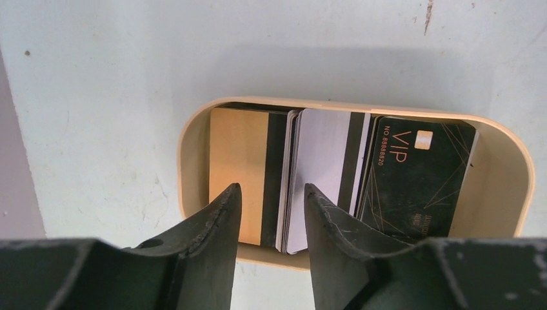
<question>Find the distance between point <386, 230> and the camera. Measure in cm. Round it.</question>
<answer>18 cm</answer>
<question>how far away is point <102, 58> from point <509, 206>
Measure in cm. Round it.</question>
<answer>28 cm</answer>
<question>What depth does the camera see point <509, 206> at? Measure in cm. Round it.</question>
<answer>15 cm</answer>
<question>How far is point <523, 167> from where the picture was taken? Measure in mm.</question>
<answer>139 mm</answer>
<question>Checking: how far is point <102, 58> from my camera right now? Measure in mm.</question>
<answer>208 mm</answer>
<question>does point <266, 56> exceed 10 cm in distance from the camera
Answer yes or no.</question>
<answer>Yes</answer>
